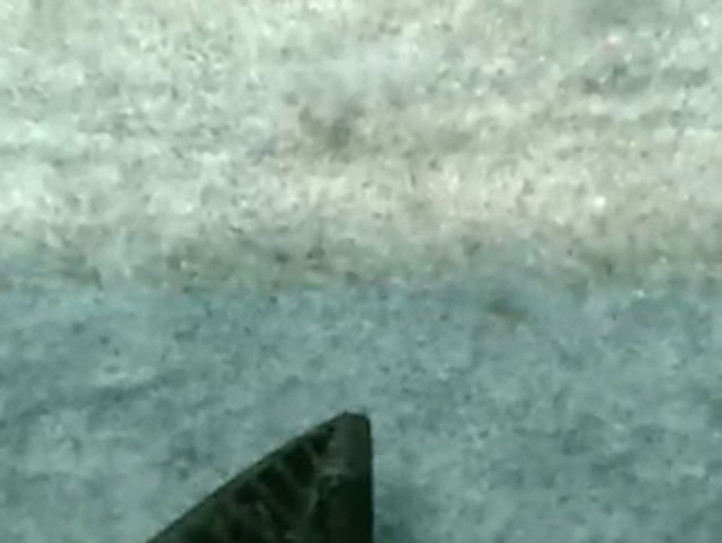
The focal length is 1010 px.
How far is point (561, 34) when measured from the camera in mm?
135

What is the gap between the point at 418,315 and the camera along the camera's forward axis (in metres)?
0.134

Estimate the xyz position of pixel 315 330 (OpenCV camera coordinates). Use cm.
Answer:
(-0.6, 0.8, 13.7)

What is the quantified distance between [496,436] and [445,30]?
56 millimetres

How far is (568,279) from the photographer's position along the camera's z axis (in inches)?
5.16

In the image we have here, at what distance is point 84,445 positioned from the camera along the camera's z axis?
0.461ft

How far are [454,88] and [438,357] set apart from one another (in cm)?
3.7

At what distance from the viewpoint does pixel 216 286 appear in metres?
0.140

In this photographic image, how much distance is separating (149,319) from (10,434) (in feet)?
0.078

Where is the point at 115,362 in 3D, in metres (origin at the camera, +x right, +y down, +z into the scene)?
(-0.033, 0.012, 0.141)

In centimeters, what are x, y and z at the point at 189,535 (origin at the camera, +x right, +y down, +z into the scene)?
(-1.6, 2.5, 10.0)

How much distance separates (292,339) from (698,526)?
57 mm

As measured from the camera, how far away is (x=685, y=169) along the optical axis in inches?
5.12

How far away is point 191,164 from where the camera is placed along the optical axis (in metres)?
0.143

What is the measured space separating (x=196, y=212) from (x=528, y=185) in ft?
0.150

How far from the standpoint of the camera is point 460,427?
0.431 feet

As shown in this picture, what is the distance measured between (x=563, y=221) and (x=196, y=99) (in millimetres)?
54

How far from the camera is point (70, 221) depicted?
145mm
